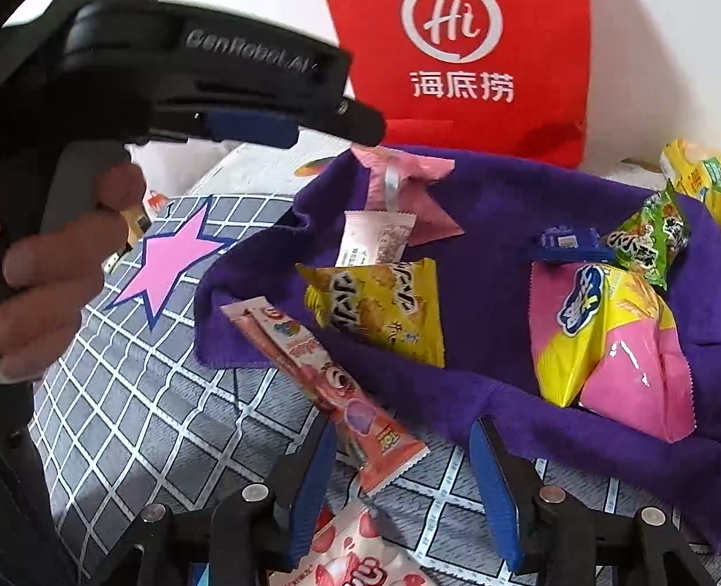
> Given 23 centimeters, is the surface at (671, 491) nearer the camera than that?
yes
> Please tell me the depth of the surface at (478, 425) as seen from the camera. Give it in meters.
around 0.102 meters
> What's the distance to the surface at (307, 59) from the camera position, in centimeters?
around 8.2 centimeters
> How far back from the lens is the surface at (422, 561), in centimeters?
around 12.9 centimeters
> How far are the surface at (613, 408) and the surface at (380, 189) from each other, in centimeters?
around 19.7 centimeters
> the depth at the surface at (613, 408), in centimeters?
around 11.7 centimeters
